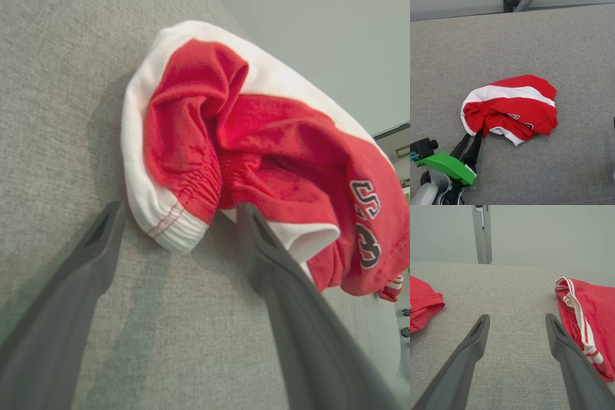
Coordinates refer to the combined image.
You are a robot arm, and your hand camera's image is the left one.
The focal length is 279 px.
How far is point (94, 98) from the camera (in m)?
0.12
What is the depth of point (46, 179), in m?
0.10
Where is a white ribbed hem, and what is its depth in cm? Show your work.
Pixel: (172, 230)
Edge pixels: (166, 219), (195, 245)
Apparent span = √((195 - 166)² + (245 - 219)²) = 39 px
Actual span ≈ 1.5 cm
Distance from the camera = focal length · actual span / apparent span = 279 · 1.5 / 39 = 10.7 cm
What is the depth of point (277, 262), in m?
0.08
